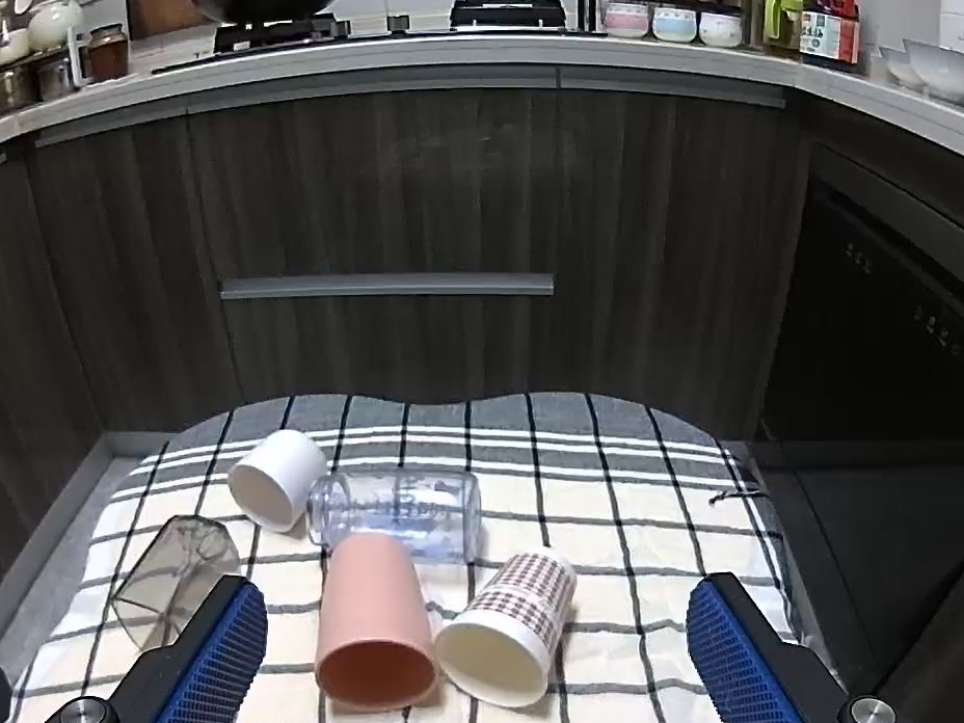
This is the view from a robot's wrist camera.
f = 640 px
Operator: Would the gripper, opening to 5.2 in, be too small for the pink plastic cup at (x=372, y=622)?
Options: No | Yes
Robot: No
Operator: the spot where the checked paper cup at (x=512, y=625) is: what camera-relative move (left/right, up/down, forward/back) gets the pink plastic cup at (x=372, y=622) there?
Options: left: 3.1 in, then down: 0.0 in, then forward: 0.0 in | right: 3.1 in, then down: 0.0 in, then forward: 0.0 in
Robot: right: 3.1 in, then down: 0.0 in, then forward: 0.0 in
